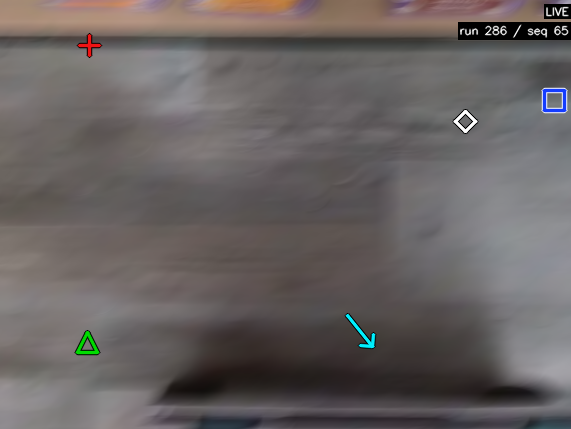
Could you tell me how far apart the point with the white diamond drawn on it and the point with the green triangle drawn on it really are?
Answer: 0.564 metres
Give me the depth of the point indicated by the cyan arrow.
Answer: 0.785 metres
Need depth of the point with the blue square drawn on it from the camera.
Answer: 0.786 metres
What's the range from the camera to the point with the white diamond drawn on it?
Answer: 0.788 metres
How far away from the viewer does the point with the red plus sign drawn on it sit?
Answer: 0.805 metres
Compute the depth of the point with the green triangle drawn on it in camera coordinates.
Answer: 0.796 metres
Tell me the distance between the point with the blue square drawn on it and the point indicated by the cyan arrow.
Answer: 0.388 metres
